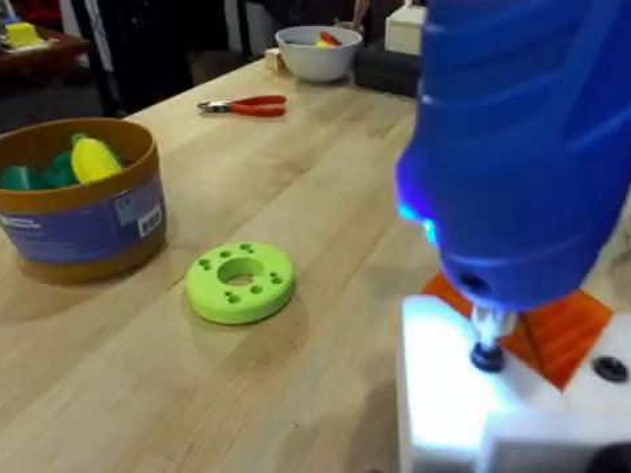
Order the round bucket and the white bowl by distance to the camera: which is closest?
A: the round bucket B: the white bowl
A
Grasp planning: width of the green disc at <239, 277>?
A: 0.026 m B: 0.047 m C: 0.085 m
C
Work out how far the white bowl at <321, 65> is from the round bucket at <84, 229>.
A: 0.542 m B: 0.321 m C: 0.190 m D: 0.112 m
A
